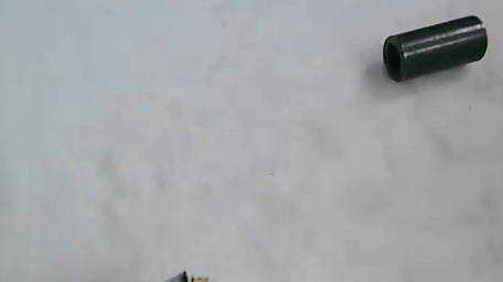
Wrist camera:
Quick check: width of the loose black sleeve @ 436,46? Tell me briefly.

1.8 centimetres wide.

